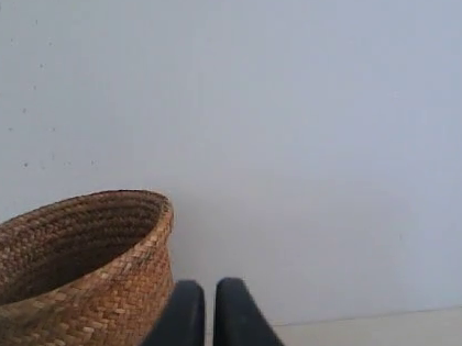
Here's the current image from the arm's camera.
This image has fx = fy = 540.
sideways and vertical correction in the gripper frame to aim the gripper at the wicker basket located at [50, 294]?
Move the gripper 12.6 cm to the left and 17.5 cm down.
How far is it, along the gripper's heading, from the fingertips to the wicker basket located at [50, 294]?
27.8 cm ahead.
